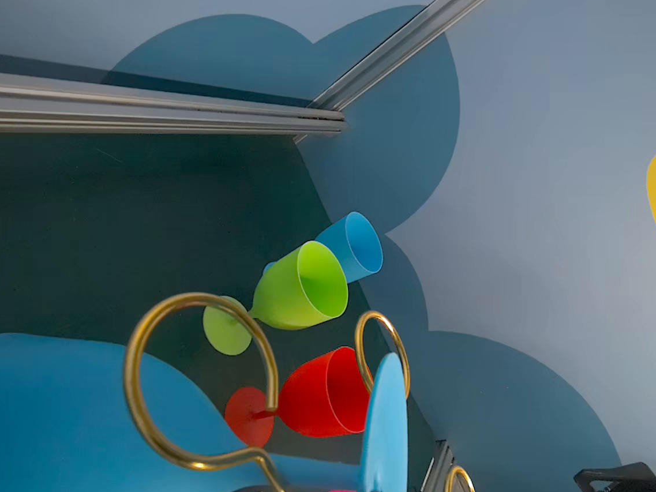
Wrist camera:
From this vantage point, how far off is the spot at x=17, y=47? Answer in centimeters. 36.9
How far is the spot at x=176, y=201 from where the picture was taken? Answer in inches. 20.5
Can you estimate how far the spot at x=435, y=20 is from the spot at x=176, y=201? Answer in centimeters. 48.3
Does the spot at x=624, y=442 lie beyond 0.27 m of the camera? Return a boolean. True
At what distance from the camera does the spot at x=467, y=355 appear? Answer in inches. 30.7
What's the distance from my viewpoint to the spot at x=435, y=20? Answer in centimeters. 65.7
